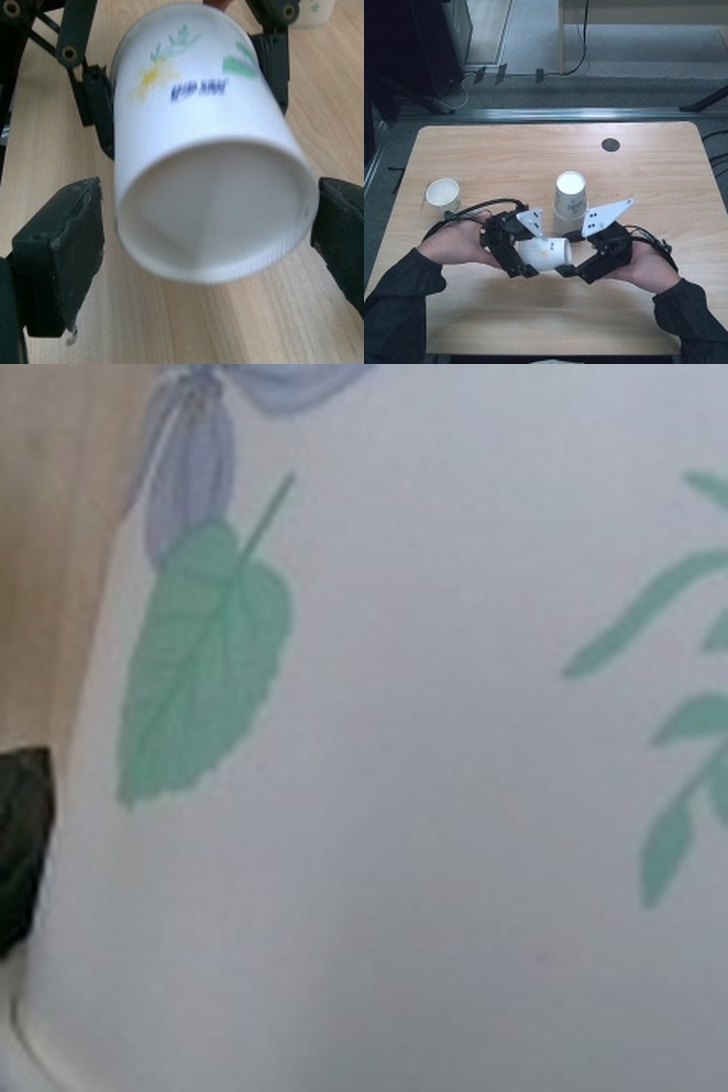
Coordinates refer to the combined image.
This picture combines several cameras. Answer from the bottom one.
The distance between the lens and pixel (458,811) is 5.6 centimetres.
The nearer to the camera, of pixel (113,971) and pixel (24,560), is pixel (113,971).
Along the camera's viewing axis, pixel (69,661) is 18.1 centimetres out.
